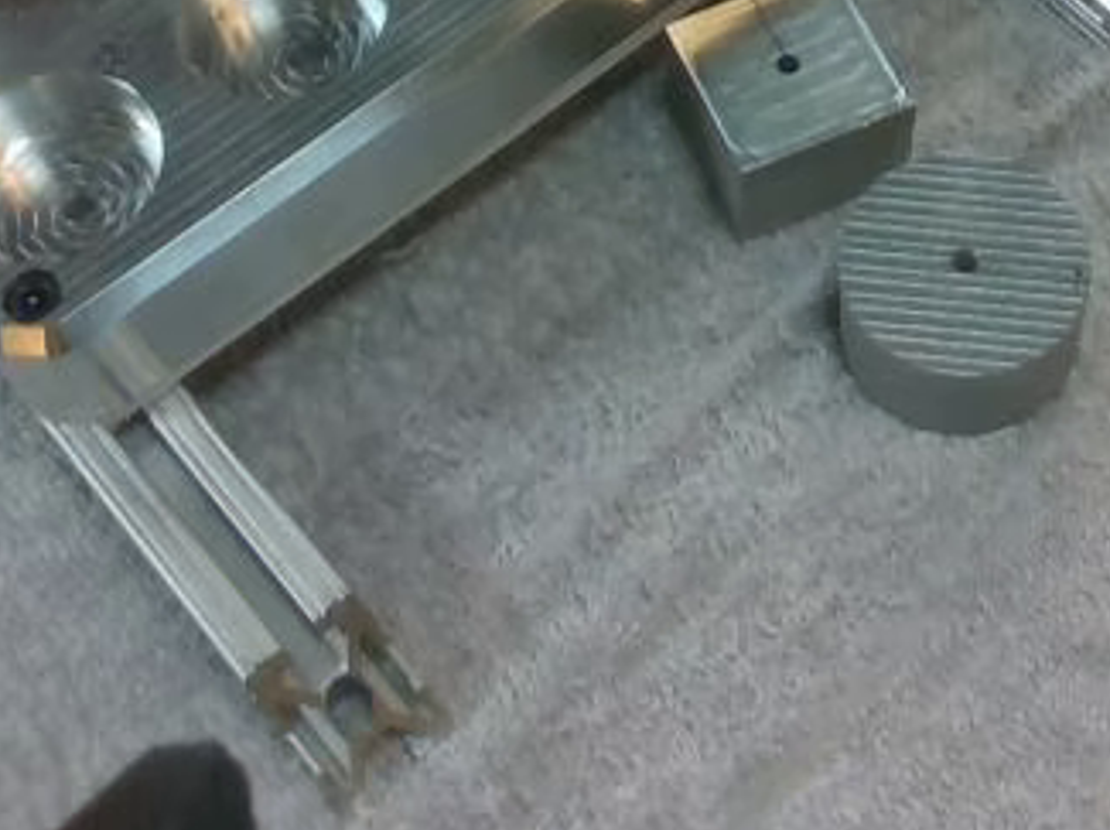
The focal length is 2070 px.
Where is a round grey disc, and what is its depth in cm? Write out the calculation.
Location: (961, 261)
Edge pixels: (964, 162), (964, 432)
Size in the image = 432 - 162 = 270 px
Real size ~ 5.3 cm
Distance = focal length * real size / size in the image = 2070 * 5.3 / 270 = 40.6 cm
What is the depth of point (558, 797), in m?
0.38
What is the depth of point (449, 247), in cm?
43.9
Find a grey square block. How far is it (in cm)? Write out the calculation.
Location: (794, 100)
Edge pixels: (694, 139), (890, 61)
Size in the image = sqrt((890 - 694)**2 + (139 - 61)**2) = 211 px
Real size ~ 4.3 cm
Distance = focal length * real size / size in the image = 2070 * 4.3 / 211 = 42.2 cm
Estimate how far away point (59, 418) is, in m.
0.39
